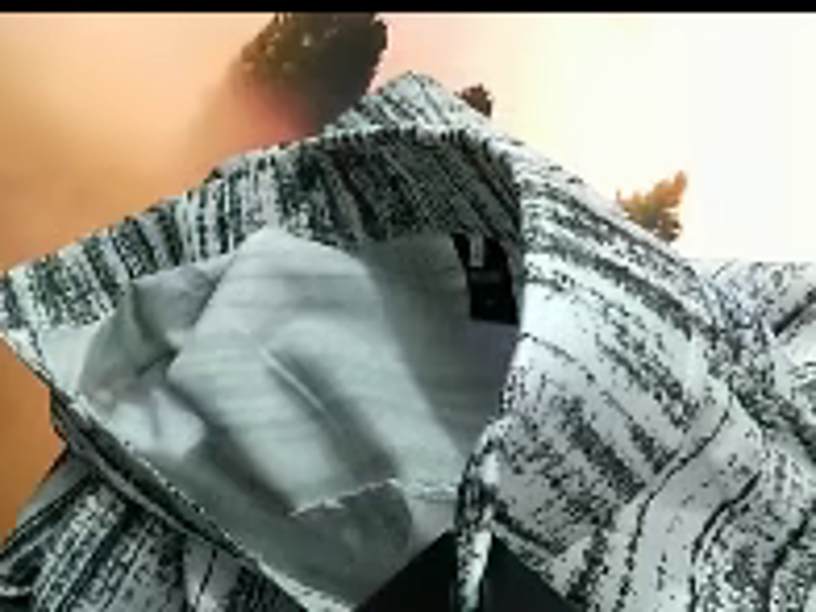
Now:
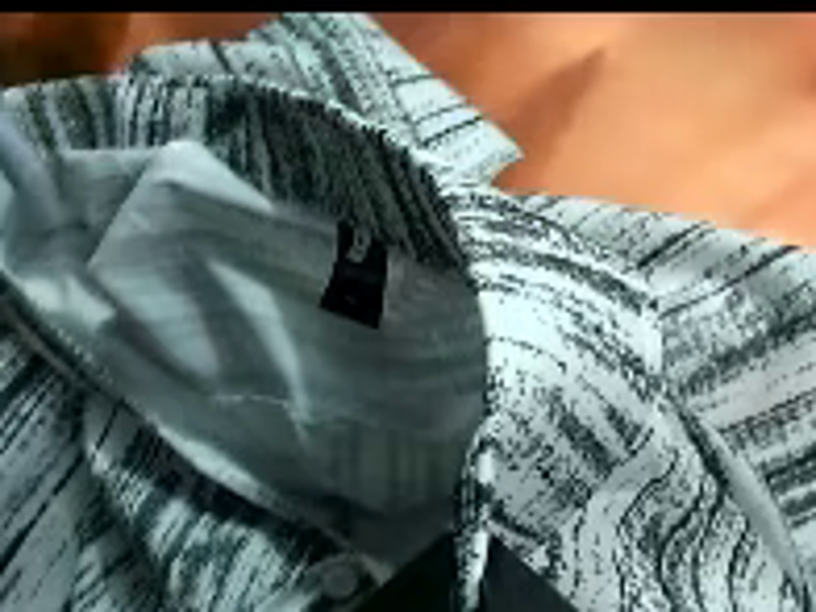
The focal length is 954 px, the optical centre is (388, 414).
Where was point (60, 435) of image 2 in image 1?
[164, 581]
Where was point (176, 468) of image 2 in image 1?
[282, 610]
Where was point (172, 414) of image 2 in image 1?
[274, 548]
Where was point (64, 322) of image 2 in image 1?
[154, 458]
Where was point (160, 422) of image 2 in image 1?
[262, 558]
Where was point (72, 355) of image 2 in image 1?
[165, 494]
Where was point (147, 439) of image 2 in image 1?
[251, 579]
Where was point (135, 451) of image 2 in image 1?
[239, 595]
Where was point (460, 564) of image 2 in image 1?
on the gripper
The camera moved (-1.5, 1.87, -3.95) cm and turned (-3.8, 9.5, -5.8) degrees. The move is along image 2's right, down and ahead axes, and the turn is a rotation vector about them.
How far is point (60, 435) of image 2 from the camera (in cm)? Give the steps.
Same point in image 1: (164, 581)
Lens distortion: small
Corrected for the turn = (164, 581) rotated by (3.8, -9.5, 5.8) degrees = (-22, 491)
Parallax in x = -22 - 60 = -82 px
Pixels from centre = -22 - 388 = -410 px
Depth = (focal length * move right - pixels from centre * move ahead) / parallax = (954 * (-1.5) - (-410) * (-3.95)) / (-82) = (-1431 - 1619.5) / (-82) = -3050.5 / (-82) = 37.2 cm
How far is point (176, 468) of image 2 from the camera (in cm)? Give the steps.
Same point in image 1: (282, 610)
Lens distortion: small
Corrected for the turn = (282, 610) rotated by (3.8, -9.5, 5.8) degrees = (103, 530)
Parallax in x = 103 - 176 = -73 px
Pixels from centre = 103 - 388 = -285 px
Depth = (focal length * move right - pixels from centre * move ahead) / parallax = (954 * (-1.5) - (-285) * (-3.95)) / (-73) = (-1431 - 1125.75) / (-73) = -2556.75 / (-73) = 35.0 cm
